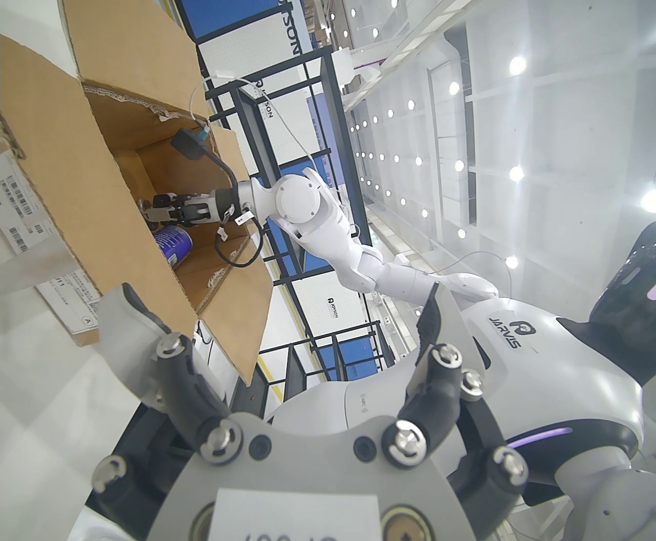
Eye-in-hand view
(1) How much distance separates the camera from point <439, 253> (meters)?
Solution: 6.098 m
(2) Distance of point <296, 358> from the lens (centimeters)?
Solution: 185.3 cm
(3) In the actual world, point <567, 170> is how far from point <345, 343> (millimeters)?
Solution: 4398 mm
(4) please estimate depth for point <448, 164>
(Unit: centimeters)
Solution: 521.2 cm
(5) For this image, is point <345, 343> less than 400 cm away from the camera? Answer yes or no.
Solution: yes
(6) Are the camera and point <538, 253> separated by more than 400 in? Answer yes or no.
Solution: no
